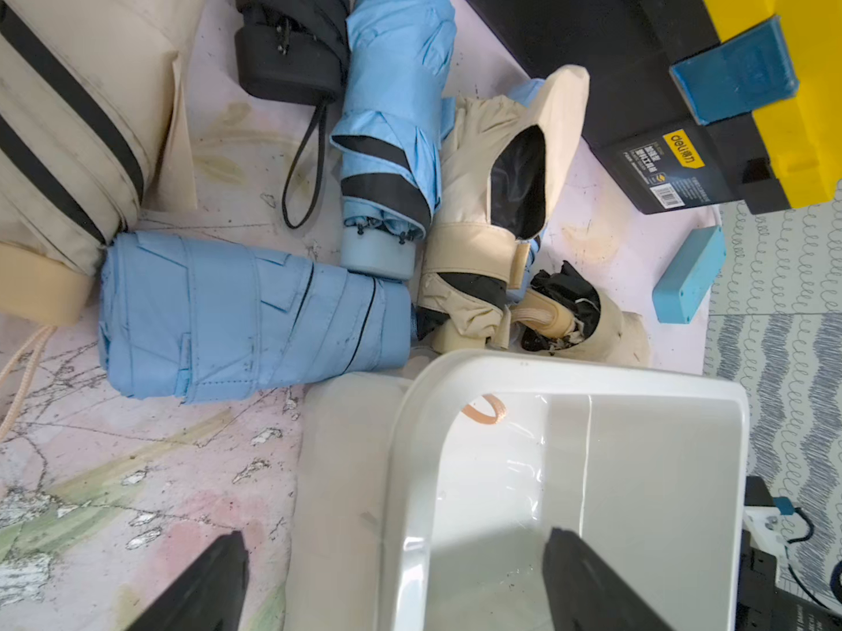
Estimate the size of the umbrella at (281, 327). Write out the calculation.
Actual size: about 15.9 cm
Edges: (101, 311), (410, 340)
Size in the image = sqrt((410 - 101)^2 + (340 - 311)^2) = 310 px
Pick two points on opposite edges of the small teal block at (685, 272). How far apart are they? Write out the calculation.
Actual size: about 5.9 cm
Edges: (670, 263), (710, 286)
Size in the image = sqrt((710 - 670)^2 + (286 - 263)^2) = 46 px
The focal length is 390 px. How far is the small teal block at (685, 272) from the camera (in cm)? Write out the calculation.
Depth = focal length * actual size / size in the image = 390 * 5.9 / 46 = 50.0 cm
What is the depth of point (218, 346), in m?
0.175
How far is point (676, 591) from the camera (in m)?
0.282
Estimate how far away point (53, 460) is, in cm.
17.8
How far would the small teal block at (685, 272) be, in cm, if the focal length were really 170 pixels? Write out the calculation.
Depth = focal length * actual size / size in the image = 170 * 5.9 / 46 = 21.8 cm
